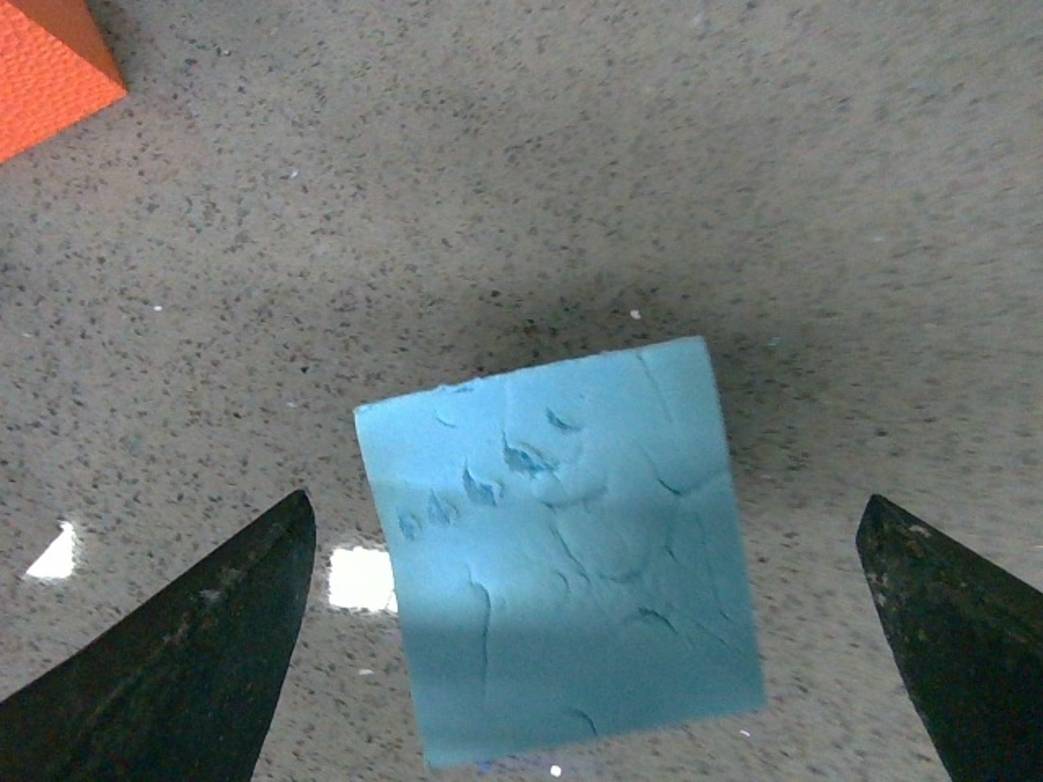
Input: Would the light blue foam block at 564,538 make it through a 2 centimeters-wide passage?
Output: No.
